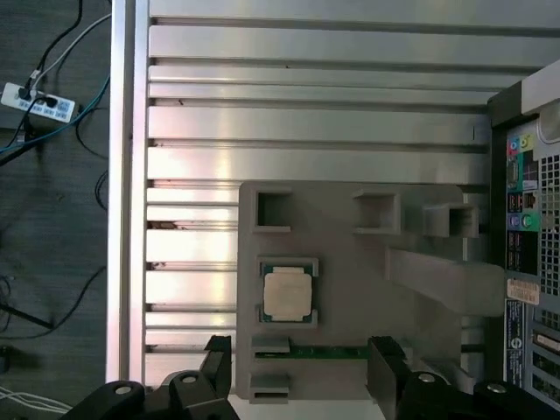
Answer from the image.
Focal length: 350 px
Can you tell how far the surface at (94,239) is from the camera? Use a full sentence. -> Relative to the camera, the surface at (94,239) sits at a depth of 114.3 cm.
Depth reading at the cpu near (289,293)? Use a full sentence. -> The camera's distance to the cpu near (289,293) comes out to 31.3 cm.
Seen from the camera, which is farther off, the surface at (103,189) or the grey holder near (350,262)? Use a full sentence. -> Looking at the surface at (103,189) and the grey holder near (350,262), the one further back is the surface at (103,189).
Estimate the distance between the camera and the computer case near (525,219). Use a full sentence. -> The distance between the lens and the computer case near (525,219) is 30.1 cm.
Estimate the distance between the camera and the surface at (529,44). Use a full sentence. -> As far as I can tell, the surface at (529,44) is 34.3 cm from the camera.
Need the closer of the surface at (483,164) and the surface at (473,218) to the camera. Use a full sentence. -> Measured from the camera, the closer of the surface at (483,164) and the surface at (473,218) is the surface at (473,218).
